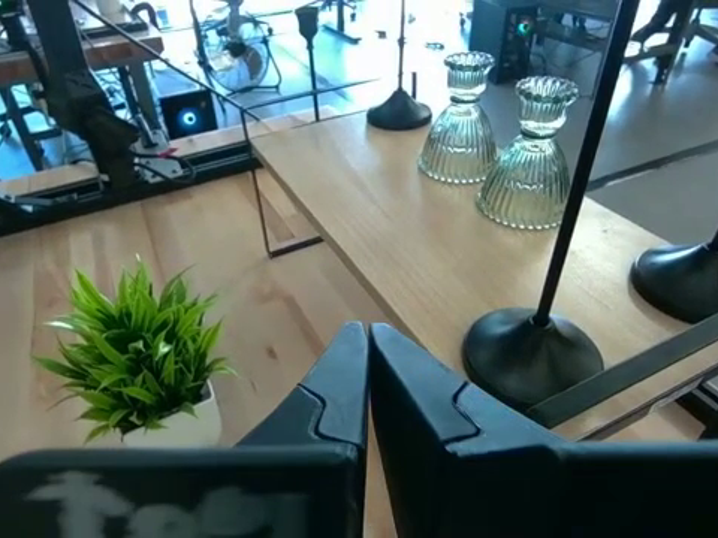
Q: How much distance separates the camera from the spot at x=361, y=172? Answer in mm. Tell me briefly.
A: About 426 mm.
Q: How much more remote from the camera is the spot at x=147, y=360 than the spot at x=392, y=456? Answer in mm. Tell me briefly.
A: Looks like 207 mm.
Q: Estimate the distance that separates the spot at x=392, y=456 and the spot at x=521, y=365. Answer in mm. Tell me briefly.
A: Looks like 166 mm.
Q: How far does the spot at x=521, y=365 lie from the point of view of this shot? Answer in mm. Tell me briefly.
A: I'd estimate 236 mm.
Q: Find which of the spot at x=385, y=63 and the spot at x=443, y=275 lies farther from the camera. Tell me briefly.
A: The spot at x=385, y=63 is more distant.
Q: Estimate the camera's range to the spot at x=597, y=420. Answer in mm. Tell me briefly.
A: It's 230 mm away.
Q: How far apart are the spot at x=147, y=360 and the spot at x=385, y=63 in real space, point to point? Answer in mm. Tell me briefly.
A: Roughly 3611 mm.
